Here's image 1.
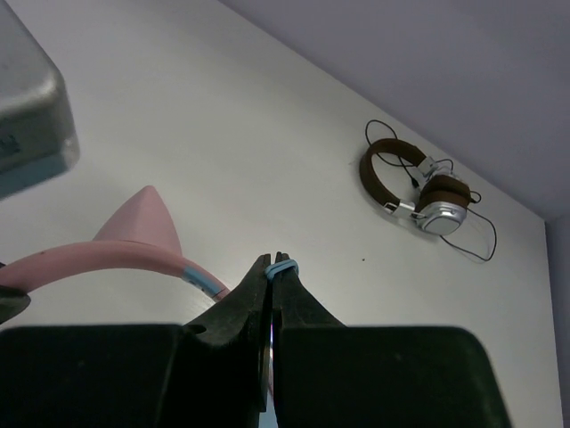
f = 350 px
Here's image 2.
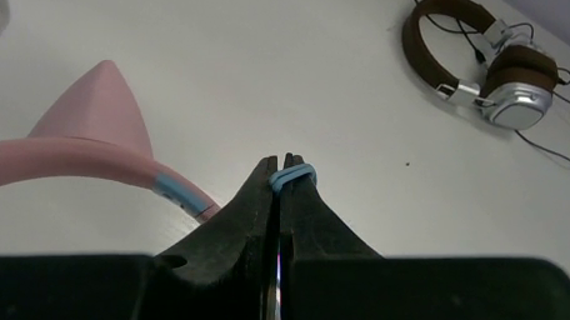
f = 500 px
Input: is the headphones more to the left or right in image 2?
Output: Right.
